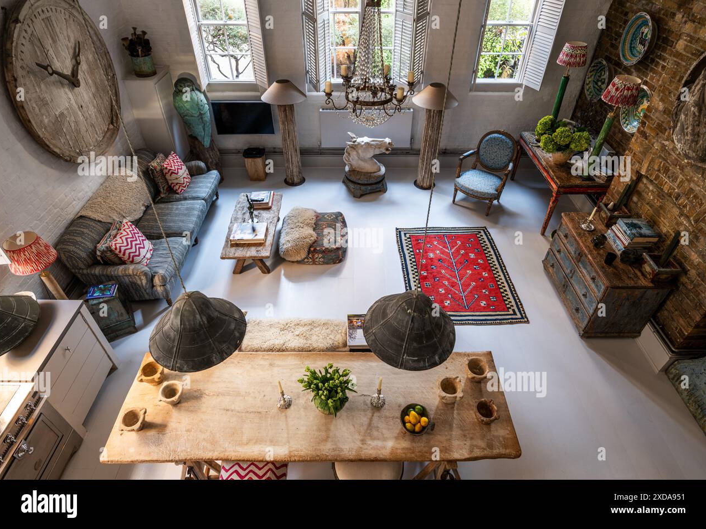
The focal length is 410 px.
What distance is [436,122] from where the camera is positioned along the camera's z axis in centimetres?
615

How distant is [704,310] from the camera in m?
3.64

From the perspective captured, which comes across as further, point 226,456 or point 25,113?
point 25,113

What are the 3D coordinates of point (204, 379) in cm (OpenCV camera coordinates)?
(-116, 90, 320)

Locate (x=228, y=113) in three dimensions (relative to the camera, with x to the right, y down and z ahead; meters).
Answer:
(-2.00, -2.44, 6.60)

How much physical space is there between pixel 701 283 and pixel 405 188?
13.6 feet

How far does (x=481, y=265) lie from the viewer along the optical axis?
5401 mm

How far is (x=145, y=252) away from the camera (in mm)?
4713

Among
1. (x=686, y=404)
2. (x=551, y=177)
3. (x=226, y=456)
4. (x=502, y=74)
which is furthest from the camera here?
(x=502, y=74)

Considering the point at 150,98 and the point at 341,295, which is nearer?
the point at 341,295

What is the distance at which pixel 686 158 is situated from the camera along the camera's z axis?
3.66 metres

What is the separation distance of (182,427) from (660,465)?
152 inches

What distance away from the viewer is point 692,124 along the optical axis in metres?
3.54

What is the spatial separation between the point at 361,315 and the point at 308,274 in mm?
1519

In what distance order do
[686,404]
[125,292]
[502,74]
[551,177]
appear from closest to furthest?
1. [686,404]
2. [125,292]
3. [551,177]
4. [502,74]

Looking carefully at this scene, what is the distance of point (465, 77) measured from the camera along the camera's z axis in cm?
639

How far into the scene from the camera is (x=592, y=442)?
11.8 ft

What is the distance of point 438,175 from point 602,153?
2.48 meters

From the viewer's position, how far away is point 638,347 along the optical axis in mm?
4400

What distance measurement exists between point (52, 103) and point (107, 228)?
141 centimetres

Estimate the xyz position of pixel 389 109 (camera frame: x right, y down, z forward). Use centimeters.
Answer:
(58, -245, 646)

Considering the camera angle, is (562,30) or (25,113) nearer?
(25,113)

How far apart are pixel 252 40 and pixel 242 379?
509cm
